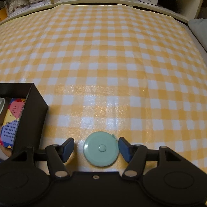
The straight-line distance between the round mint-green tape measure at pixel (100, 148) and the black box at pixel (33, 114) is 11 cm.
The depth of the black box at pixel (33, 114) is 15 cm.
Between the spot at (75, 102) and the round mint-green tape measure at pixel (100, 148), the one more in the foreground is the round mint-green tape measure at pixel (100, 148).
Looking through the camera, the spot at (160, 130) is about 17 cm away.
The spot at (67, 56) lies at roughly 24 cm from the camera.
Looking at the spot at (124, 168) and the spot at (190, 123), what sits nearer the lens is the spot at (124, 168).
